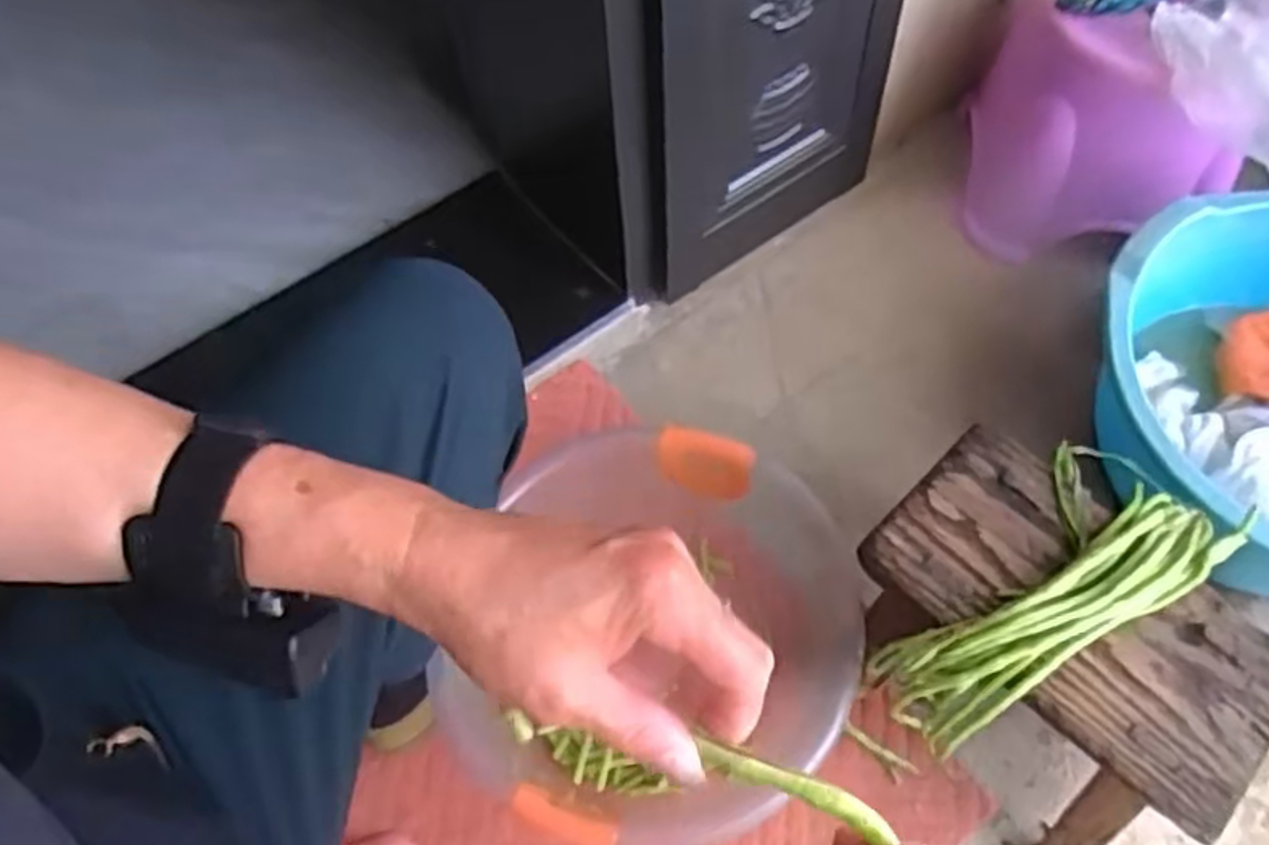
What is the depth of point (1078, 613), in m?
0.602
